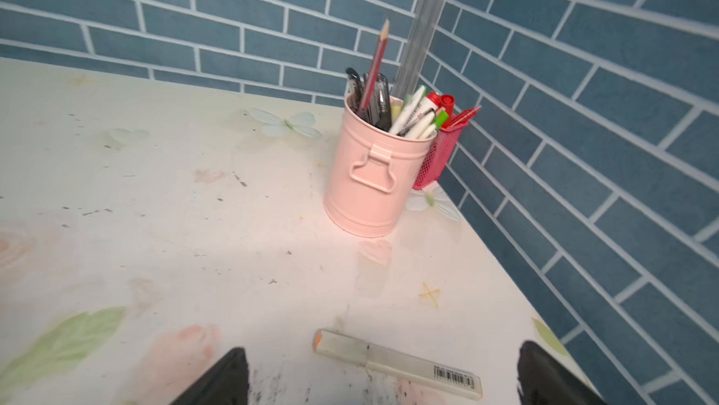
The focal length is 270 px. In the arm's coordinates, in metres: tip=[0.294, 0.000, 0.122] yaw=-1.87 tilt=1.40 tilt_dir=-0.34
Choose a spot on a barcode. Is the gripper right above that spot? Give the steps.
Barcode: at (454, 377)
Going straight down, the gripper lands: below the picture
Gap right in the picture ≈ 0.092 m
Gap up in the picture ≈ 0.049 m
Picture right, in the arm's axes = (cos(yaw), sin(yaw)) = (cos(-1.87), sin(-1.87)) = (-0.295, -0.956)
Picture up, in the arm's axes = (-sin(yaw), cos(yaw)) = (0.956, -0.295)
Move = gap right * picture right + gap up * picture up = 0.092 * (-0.295, -0.956) + 0.049 * (0.956, -0.295) = (0.020, -0.102) m
Goal = tip + move = (0.294, 0.000) + (0.020, -0.102) = (0.314, -0.102) m
Length of the move = sqrt(0.020^2 + (-0.102)^2) = 0.104 m
Lined up (within 0.02 m)? 0.104 >= 0.02, so no
